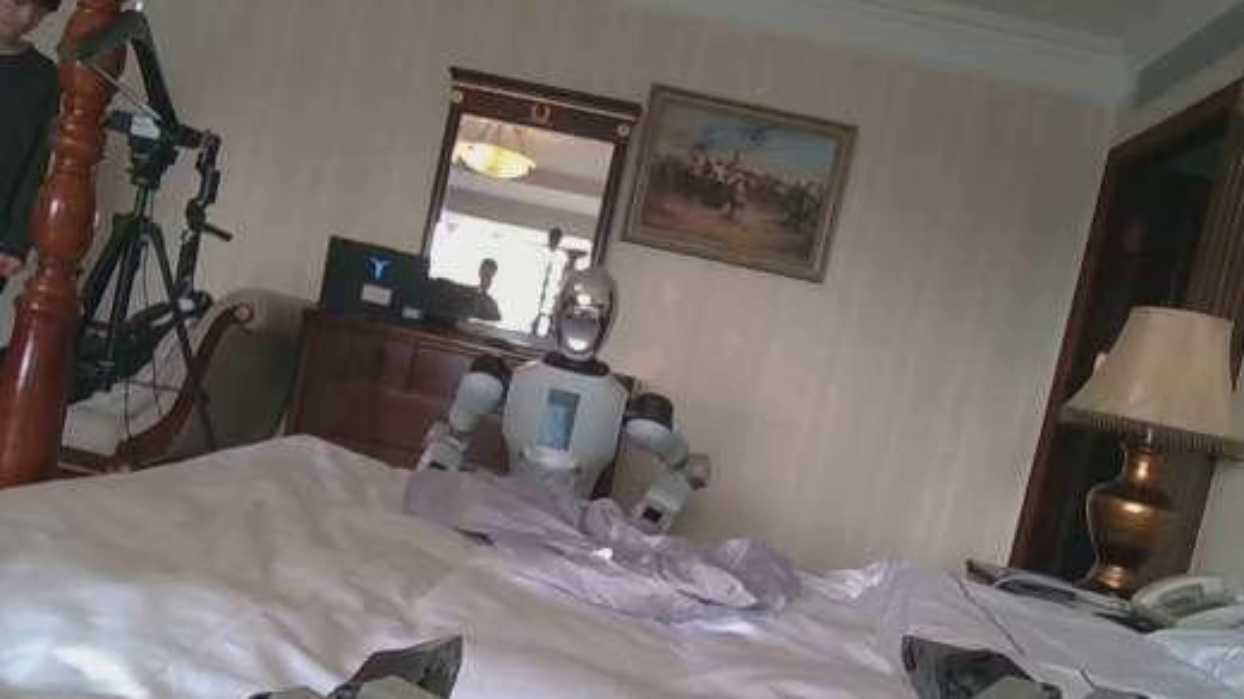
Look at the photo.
Please work out how wide the gilt-framed painting located at column 738, row 183 is. Roughly is fine. approx. 0.8 metres
So how far away from us is the pale fabric located at column 84, row 625 in this picture? Roughly is fine. approx. 0.7 metres
Tell me the distance from the viewpoint to the brass lamp located at column 1159, row 391. Roughly is fine. approx. 2.2 metres
For this image, determine the depth of the gilt-framed painting located at column 738, row 183. Roughly is fine. approx. 3.6 metres
The telephone located at column 1180, row 602 and the brass lamp located at column 1159, row 391: distance? Roughly is fine. approx. 0.5 metres
